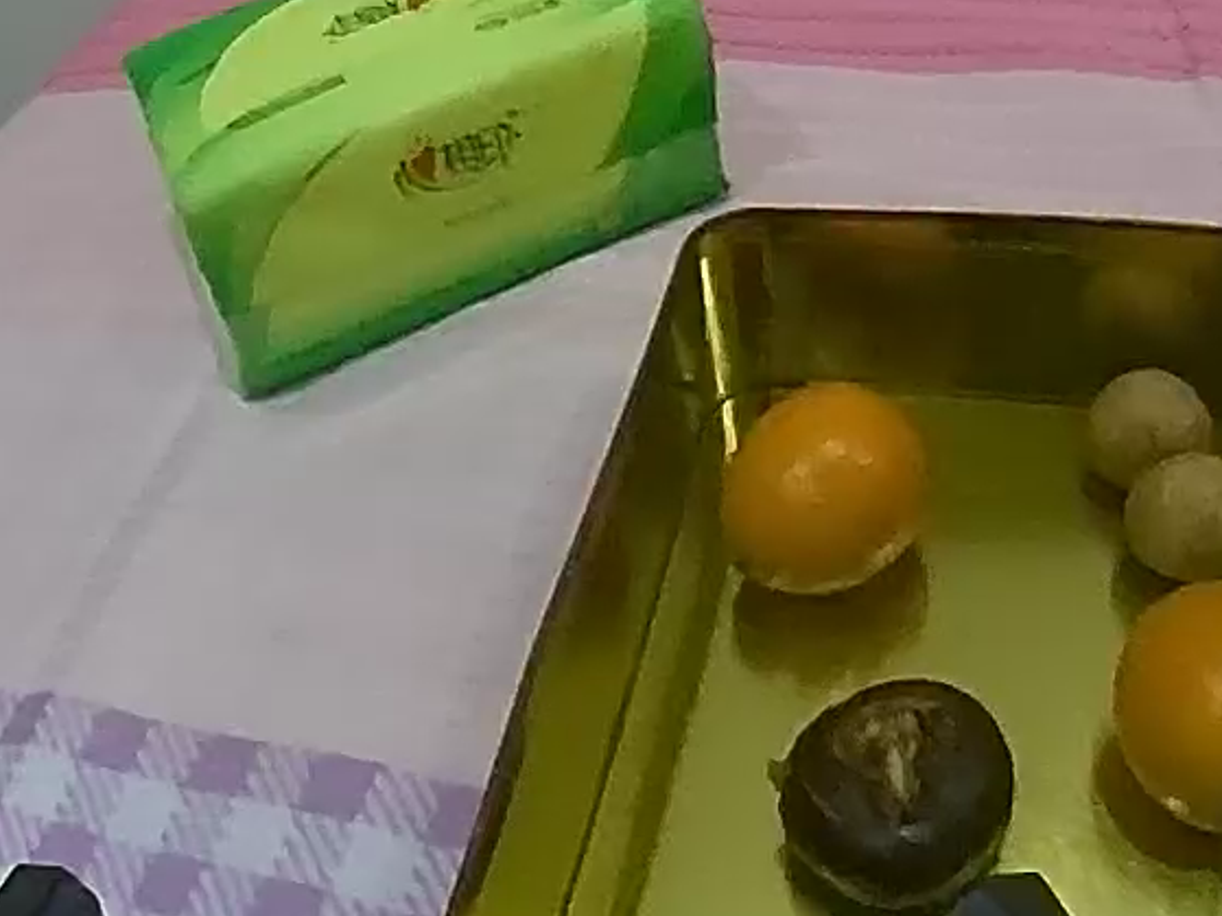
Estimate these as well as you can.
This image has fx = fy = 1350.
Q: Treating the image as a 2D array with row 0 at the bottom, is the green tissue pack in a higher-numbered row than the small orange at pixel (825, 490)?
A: yes
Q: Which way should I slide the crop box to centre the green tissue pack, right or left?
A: left
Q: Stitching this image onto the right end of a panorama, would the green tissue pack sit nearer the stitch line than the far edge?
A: yes
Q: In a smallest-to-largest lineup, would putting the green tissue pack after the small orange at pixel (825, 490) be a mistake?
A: no
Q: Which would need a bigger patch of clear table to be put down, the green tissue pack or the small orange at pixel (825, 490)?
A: the green tissue pack
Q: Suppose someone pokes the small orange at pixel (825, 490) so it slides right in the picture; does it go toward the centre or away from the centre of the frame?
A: away from the centre
